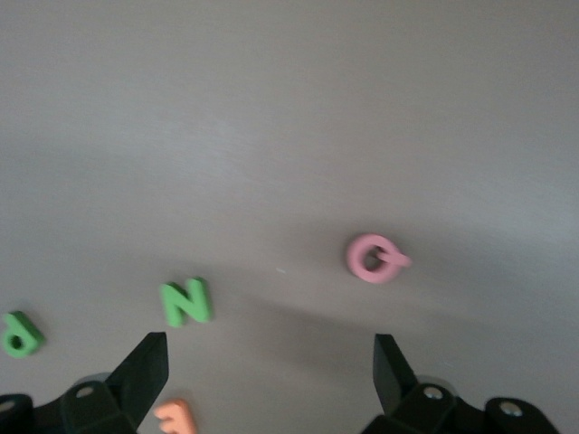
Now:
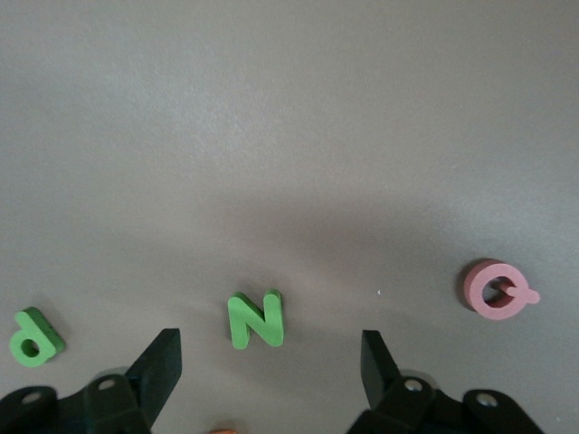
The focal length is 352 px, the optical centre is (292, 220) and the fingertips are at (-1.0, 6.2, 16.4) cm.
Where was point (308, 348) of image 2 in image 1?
[230, 321]
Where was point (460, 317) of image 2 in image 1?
[349, 284]
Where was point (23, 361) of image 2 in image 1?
[11, 353]
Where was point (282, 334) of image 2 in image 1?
[207, 312]
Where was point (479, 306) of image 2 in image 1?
[361, 273]
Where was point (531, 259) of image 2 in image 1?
[398, 229]
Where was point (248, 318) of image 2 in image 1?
[179, 301]
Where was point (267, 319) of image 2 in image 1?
[194, 301]
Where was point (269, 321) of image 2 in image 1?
[195, 302]
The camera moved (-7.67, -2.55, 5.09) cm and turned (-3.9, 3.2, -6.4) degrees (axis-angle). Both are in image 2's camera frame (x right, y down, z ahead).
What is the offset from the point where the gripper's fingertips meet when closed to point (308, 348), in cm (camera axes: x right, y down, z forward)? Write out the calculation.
Match in image 1: (230, 321)
Lens distortion: small
With the camera's turn undone = (230, 321) rotated by (3.9, -3.2, 6.4) degrees = (201, 288)
Disparity in x = 201 - 308 = -107 px
Pixels from centre = 201 - 292 = -91 px
Depth = (focal length · move right - pixels from centre · move ahead) / disparity = (352 · (-7.67) - (-91) · 5.09) / (-107) = (-2699.84 - (-463.19)) / (-107) = -2236.65 / (-107) = 20.9 cm
Right of the camera = (x - centre x) · depth / focal length = (308 - 292) · 20.9 / 352 = 0.9 cm
Down from the camera = (y - centre y) · depth / focal length = (348 - 220) · 20.9 / 352 = 7.6 cm
From the fingertips = (right, down, depth) - fingertips = (0.9, 7.6, 20.9) - (-1.0, 6.2, 16.4) = (1.9, 1.4, 4.5) cm
Between the fingers? no
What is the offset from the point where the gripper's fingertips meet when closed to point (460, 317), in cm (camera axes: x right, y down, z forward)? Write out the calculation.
Match in image 1: (349, 284)
Lens distortion: small
With the camera's turn undone = (349, 284) rotated by (3.9, -3.2, 6.4) degrees = (323, 264)
Disparity in x = 323 - 460 = -137 px
Pixels from centre = 323 - 292 = 31 px
Depth = (focal length · move right - pixels from centre · move ahead) / disparity = (352 · (-7.67) - 31 · 5.09) / (-137) = (-2699.84 - 157.79) / (-137) = -2857.63 / (-137) = 20.9 cm
Right of the camera = (x - centre x) · depth / focal length = (460 - 292) · 20.9 / 352 = 10.0 cm
Down from the camera = (y - centre y) · depth / focal length = (317 - 220) · 20.9 / 352 = 5.8 cm
From the fingertips = (right, down, depth) - fingertips = (10.0, 5.8, 20.9) - (-1.0, 6.2, 16.4) = (11.0, -0.4, 4.5) cm
Between the fingers? no
